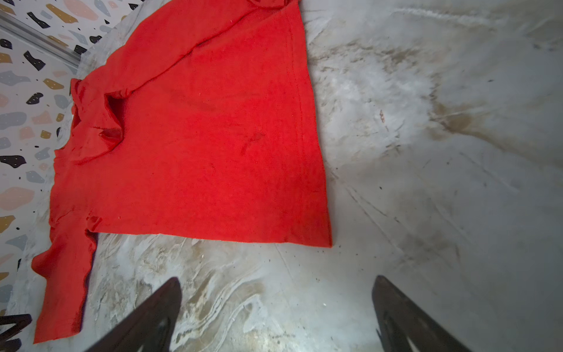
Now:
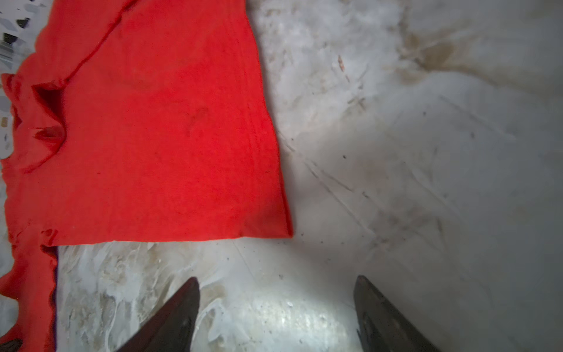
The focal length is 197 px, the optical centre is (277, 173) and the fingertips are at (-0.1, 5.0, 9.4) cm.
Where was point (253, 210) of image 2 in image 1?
[299, 221]
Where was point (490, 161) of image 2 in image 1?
[498, 206]
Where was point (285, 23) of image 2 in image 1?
[337, 79]
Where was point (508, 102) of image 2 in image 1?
[513, 164]
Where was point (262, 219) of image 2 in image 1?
[307, 229]
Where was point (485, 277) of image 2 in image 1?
[493, 295]
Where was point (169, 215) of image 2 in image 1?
[217, 217]
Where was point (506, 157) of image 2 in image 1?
[510, 204]
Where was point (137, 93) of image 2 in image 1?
[199, 112]
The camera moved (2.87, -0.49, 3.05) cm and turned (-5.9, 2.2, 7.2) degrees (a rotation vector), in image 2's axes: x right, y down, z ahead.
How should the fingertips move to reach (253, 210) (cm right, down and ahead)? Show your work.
In image 1: (299, 221)
Lens distortion: small
Corrected for the turn = (299, 221) rotated by (5.9, -2.2, -7.2) degrees = (295, 197)
Disparity in x = 295 − 253 = 42 px
Pixels from centre = 295 − 277 = 18 px
Depth = (focal length × move right − pixels from centre × move ahead) / disparity = (197 × 2.87 − 18 × 3.05) / 42 = (565.39 − 54.9) / 42 = 510.49 / 42 = 12.2 cm
Right of the camera ≈ -1.5 cm
Down from the camera ≈ 2.1 cm
Offset = (right, down, depth) − fingertips = (-1.5, 2.1, 12.2) − (-0.1, 5.0, 9.4) = (-1.4, -2.9, 2.8) cm
If I closed now, would that point be between the fingertips? no
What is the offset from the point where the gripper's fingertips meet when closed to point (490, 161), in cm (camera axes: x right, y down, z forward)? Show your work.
In image 1: (498, 206)
Lens distortion: small
Corrected for the turn = (498, 206) rotated by (5.9, -2.2, -7.2) degrees = (482, 158)
Disparity in x = 482 − 490 = -8 px, too small to triangulate
Depth ≈ 7.8 cm
Right of the camera = (x − centre x) × depth / focal length = (490 − 277) × 7.8 / 197 = 8.4 cm
Down from the camera = (y − centre y) × depth / focal length = (161 − 173) × 7.8 / 197 = -0.5 cm
Offset = (right, down, depth) − fingertips = (8.4, -0.5, 7.8) − (-0.1, 5.0, 9.4) = (8.5, -5.5, -1.6) cm
If I closed now, would that point be between the fingertips? no
